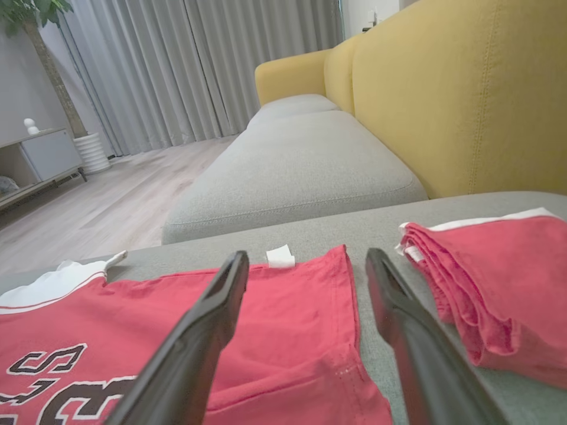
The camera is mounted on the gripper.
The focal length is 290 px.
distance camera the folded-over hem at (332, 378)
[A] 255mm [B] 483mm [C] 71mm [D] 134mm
[D] 134mm
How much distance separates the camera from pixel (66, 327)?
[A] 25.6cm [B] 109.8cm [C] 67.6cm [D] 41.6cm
[A] 25.6cm
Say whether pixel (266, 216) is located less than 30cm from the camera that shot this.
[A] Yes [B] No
[B] No
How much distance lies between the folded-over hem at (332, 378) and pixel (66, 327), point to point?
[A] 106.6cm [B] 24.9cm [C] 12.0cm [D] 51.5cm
[B] 24.9cm
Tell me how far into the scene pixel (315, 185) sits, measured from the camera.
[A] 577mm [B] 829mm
[A] 577mm
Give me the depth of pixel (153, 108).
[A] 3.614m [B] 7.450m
[A] 3.614m
